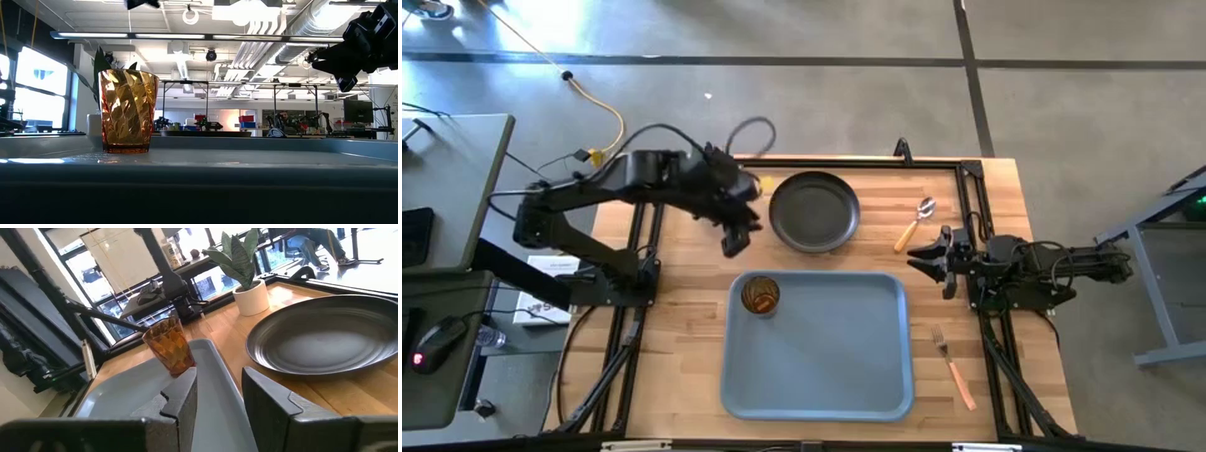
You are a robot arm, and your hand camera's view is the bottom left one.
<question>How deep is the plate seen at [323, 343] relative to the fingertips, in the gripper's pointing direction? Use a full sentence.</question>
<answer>The along-axis distance from the fingertips to the plate seen at [323, 343] works out to 0.247 meters.</answer>
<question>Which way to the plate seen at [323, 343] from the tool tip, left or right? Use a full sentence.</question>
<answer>With the gripper as reference, the plate seen at [323, 343] sits to the right.</answer>
